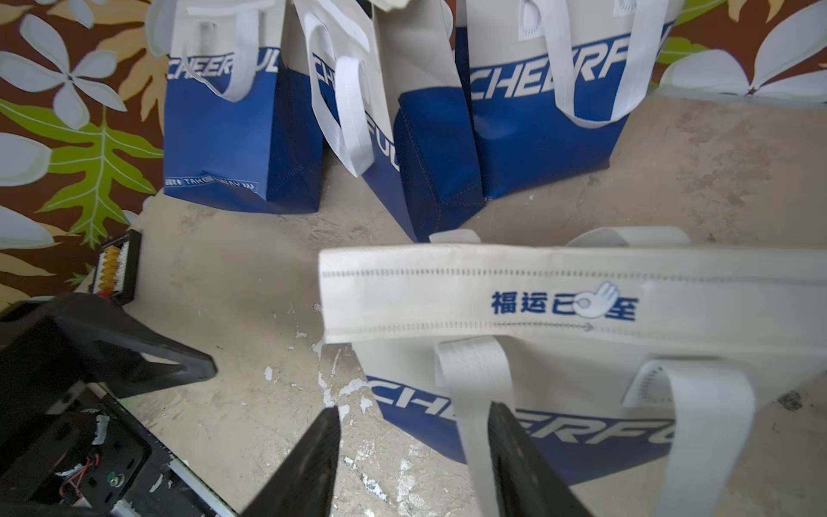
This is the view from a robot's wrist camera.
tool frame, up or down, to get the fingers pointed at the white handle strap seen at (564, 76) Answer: In the gripper's frame, pointing straight at the white handle strap seen at (564, 76) requires the gripper to move up.
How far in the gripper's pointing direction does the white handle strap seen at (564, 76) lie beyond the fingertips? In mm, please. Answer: Ignoring sideways offset, the white handle strap seen at (564, 76) is ahead of the fingertips along the approach axis by 249 millimetres.
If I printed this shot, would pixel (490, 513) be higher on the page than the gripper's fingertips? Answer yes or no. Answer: No.
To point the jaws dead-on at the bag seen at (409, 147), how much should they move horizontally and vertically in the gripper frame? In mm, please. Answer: In the gripper frame, pointing the fingers straight at the bag seen at (409, 147) calls for a shift of 5 millimetres left and 53 millimetres up.
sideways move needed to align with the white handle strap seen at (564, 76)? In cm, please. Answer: The side-to-side move that centers the gripper on the white handle strap seen at (564, 76) is 13.9 centimetres right.
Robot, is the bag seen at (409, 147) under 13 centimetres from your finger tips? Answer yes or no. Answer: No.
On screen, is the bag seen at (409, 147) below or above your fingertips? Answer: In the picture, the bag seen at (409, 147) is above the fingertips.
